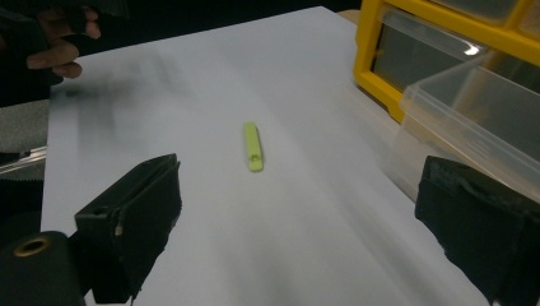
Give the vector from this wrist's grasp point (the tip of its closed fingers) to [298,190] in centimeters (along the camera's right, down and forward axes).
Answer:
(1.8, 2.8, 14.2)

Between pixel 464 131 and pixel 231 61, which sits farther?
pixel 231 61

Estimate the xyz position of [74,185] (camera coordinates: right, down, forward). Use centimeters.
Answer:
(-18.6, 3.1, 26.3)

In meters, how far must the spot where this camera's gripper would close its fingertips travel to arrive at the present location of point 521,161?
0.120

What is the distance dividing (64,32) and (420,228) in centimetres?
41.9

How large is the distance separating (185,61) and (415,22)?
0.311 meters

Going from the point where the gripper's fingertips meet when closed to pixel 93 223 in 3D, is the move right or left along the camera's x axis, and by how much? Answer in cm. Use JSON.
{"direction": "left", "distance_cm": 4.2}

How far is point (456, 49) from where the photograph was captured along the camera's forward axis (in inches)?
9.17

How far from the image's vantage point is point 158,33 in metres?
0.492

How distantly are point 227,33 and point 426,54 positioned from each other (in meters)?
0.333

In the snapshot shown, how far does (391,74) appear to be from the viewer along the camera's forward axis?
0.321 meters

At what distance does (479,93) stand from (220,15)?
0.449 metres

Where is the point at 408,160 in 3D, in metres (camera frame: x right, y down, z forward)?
(0.109, 0.006, 0.217)

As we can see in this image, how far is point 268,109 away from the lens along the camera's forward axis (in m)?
0.338

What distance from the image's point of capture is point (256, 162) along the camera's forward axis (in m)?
0.272

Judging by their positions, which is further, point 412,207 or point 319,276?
point 412,207

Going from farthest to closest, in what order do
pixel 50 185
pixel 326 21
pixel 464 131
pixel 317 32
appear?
pixel 326 21, pixel 317 32, pixel 50 185, pixel 464 131

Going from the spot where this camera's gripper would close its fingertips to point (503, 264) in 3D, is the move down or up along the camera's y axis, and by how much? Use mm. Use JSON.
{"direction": "down", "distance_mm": 19}

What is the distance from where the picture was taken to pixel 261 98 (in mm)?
354

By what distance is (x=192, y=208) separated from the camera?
0.800ft

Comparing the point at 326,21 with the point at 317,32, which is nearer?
the point at 317,32

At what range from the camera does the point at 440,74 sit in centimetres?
19.3

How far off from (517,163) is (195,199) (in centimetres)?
22.5

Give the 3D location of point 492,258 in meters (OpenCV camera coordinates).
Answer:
(0.053, 0.025, 0.066)

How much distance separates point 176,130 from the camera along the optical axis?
1.030 ft

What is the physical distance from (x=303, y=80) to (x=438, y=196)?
0.318 metres

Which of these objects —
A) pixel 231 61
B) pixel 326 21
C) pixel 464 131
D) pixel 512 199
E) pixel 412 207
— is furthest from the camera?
pixel 326 21
